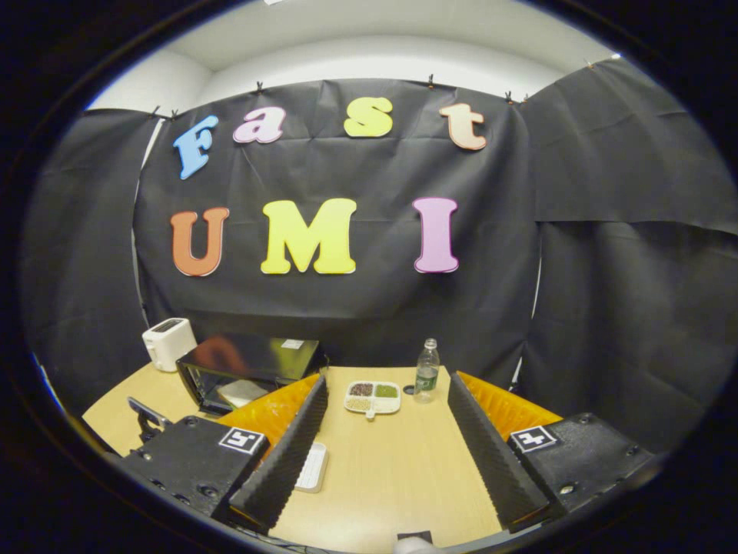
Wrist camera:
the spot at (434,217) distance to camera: 853 millimeters
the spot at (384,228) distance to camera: 870 millimeters
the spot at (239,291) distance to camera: 864 millimeters
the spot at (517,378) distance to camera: 891 millimeters
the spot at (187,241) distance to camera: 834 millimeters
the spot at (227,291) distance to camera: 862 millimeters
